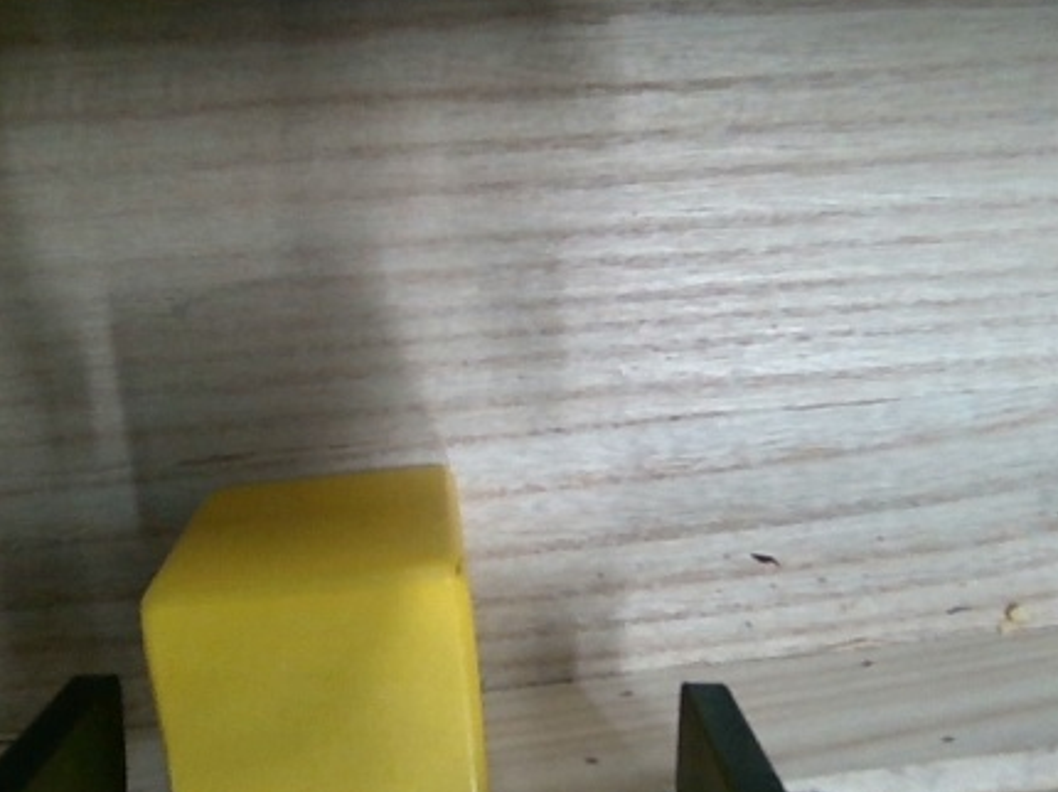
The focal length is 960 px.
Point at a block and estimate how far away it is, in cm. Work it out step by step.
Position in the image: (328, 665)
Edges: (154, 695), (479, 654)
Apparent size = sqrt((479 - 154)^2 + (695 - 654)^2) = 328 px
Physical size ≈ 5.0 cm
Depth = focal length * physical size / apparent size = 960 * 5.0 / 328 = 14.6 cm
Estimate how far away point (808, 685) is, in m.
0.20
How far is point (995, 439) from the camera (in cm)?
19.9
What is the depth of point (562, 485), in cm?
19.4
